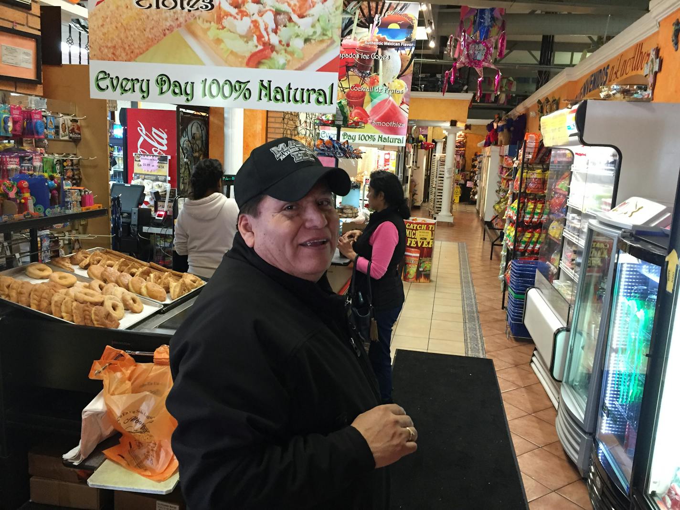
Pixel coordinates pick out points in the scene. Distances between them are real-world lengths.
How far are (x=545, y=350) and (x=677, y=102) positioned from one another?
227 centimetres

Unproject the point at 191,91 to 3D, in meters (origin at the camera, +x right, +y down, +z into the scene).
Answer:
(-0.77, -0.85, 2.59)

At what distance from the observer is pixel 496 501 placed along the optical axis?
2904 mm

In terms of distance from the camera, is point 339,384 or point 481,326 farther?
point 481,326

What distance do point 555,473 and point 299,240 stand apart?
9.67 feet

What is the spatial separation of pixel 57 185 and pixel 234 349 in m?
2.62

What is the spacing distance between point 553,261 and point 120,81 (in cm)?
429

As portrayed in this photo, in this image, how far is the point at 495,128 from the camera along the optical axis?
16844mm

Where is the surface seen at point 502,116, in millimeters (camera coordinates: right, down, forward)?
(6092, -5179, 18719)

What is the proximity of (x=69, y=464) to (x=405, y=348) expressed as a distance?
3.69m

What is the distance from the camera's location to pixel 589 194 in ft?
14.3

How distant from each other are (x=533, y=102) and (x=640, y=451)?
1172 cm

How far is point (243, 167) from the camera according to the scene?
4.16ft

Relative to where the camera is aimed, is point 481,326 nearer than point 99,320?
No

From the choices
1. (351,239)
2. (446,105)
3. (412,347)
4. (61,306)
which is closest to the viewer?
(61,306)

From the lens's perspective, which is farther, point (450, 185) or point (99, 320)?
point (450, 185)

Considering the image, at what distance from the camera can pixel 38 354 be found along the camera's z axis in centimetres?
249

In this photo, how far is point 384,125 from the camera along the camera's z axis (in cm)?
669

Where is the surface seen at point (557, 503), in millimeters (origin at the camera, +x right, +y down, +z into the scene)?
(1298, 1480, 2980)

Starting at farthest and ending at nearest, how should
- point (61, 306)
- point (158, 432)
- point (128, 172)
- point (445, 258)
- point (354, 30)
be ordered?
point (445, 258), point (128, 172), point (354, 30), point (61, 306), point (158, 432)

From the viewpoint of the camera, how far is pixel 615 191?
368cm

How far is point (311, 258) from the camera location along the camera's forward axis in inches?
48.3

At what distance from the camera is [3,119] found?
109 inches
